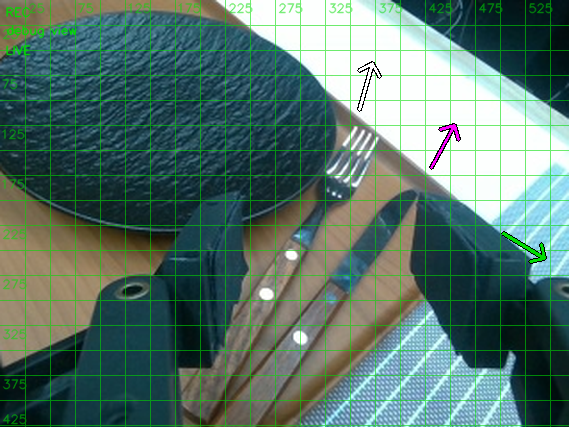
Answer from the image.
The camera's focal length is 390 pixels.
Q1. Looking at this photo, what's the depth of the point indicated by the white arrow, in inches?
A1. About 14.6 inches.

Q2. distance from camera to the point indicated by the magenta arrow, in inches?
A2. About 13.1 inches.

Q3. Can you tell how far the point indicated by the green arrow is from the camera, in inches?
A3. About 10.0 inches.

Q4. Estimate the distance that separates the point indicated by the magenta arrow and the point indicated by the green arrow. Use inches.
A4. About 5.4 inches.

